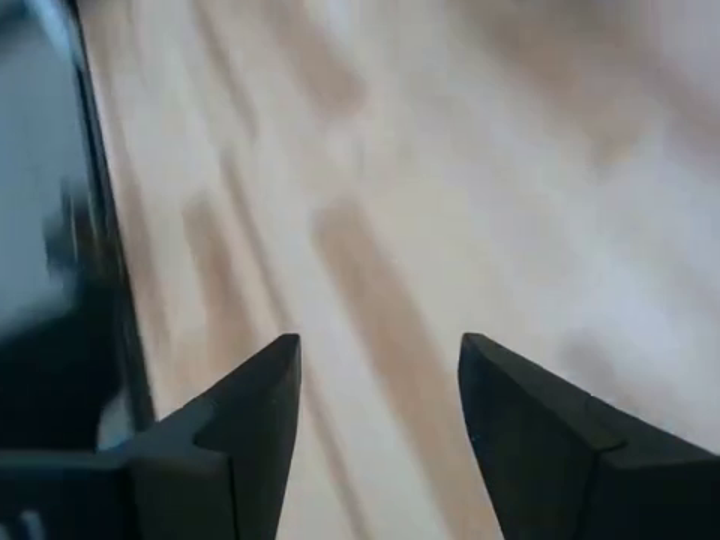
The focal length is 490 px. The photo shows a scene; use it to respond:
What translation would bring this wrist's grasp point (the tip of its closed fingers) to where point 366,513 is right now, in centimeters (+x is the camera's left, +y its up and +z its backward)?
(0.1, -10.8, -14.7)

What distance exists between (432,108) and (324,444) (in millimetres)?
225

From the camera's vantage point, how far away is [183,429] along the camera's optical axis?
0.063 meters

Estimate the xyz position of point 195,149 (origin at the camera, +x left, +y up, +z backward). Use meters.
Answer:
(0.133, 0.098, -0.392)

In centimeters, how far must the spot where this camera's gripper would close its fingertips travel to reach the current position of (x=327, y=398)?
18.6

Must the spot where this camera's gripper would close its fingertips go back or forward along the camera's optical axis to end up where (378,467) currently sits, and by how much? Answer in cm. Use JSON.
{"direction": "forward", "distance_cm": 15.4}

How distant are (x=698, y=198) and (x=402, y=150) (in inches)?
6.54

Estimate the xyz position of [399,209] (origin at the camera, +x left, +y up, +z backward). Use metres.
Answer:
(-0.025, 0.038, -0.314)

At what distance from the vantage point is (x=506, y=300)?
10.77 inches

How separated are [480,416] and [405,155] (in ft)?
0.837

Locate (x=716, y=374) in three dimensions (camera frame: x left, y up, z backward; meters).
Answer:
(-0.163, -0.048, -0.233)

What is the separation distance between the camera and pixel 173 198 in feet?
1.251

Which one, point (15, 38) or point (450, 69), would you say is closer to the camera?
point (450, 69)

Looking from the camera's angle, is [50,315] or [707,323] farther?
[50,315]

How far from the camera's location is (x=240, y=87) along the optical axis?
15.76 inches

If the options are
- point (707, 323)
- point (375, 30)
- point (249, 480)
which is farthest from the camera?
point (375, 30)

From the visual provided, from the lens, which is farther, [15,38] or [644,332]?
[15,38]

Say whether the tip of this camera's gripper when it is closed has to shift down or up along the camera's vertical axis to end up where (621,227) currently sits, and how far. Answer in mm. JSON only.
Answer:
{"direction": "up", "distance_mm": 42}

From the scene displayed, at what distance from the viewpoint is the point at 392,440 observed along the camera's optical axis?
0.266 m

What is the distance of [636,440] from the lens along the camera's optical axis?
6.3 centimetres

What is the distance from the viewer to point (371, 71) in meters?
0.362

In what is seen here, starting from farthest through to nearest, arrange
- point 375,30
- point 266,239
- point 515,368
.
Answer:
point 375,30 > point 266,239 > point 515,368

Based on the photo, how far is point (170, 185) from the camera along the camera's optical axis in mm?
387

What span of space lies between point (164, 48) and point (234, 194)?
7.87 inches

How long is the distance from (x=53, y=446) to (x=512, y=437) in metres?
0.360

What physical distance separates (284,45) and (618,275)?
0.305m

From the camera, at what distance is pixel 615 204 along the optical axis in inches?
10.76
